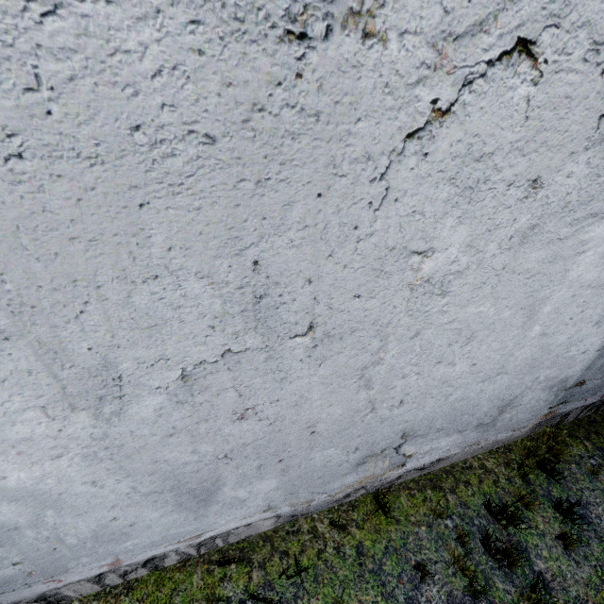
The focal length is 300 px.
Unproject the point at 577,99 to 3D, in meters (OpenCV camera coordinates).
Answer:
(1.64, -1.21, 1.80)

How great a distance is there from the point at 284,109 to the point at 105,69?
0.69 m

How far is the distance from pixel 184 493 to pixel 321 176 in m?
3.16

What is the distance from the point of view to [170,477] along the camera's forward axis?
2744mm

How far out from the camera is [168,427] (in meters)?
2.36

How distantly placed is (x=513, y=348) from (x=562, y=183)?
1903mm

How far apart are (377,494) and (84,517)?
11.8 feet

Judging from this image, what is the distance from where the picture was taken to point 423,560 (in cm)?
400

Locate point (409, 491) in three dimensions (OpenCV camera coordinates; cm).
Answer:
(166, 293, 468)

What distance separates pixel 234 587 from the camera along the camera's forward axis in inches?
146

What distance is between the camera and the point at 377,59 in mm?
1366

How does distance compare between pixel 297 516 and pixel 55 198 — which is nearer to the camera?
pixel 55 198

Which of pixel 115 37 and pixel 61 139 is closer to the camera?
pixel 115 37

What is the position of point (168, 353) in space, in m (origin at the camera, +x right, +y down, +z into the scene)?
(-0.86, 0.33, 1.95)

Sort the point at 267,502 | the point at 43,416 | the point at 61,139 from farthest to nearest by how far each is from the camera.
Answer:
the point at 267,502 > the point at 43,416 > the point at 61,139

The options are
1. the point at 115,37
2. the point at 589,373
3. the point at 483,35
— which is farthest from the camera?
the point at 589,373

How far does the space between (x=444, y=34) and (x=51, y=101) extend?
66.3 inches

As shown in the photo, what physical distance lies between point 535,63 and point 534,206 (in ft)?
3.10

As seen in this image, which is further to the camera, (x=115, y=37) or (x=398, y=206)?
(x=398, y=206)

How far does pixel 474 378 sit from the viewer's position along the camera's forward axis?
11.5ft

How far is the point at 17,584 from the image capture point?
2992mm

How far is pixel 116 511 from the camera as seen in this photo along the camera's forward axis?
280cm

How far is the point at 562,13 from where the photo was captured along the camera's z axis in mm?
1499
